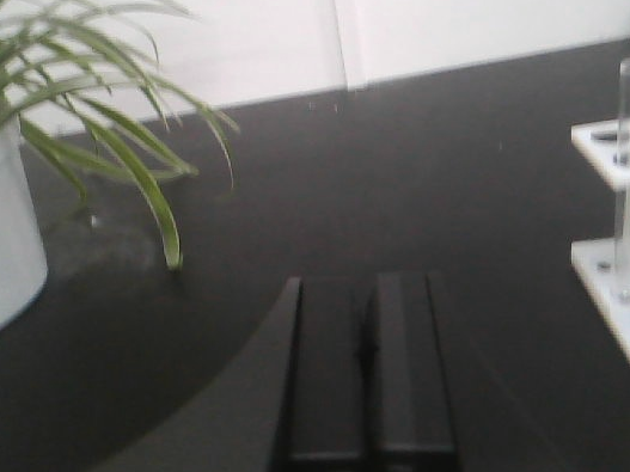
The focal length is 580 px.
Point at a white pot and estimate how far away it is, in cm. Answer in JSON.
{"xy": [19, 268], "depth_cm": 42.6}
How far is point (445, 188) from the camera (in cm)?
51.8
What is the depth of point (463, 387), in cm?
8.2
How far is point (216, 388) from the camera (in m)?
0.08
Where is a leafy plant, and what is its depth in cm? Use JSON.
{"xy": [56, 59], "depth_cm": 45.6}
